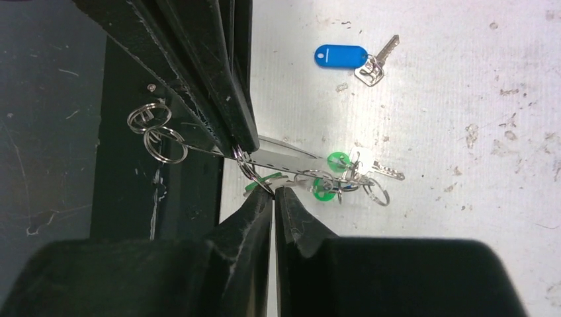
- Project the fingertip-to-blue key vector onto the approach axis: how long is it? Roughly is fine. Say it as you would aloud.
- Sixteen centimetres.
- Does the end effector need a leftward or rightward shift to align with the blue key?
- Right.
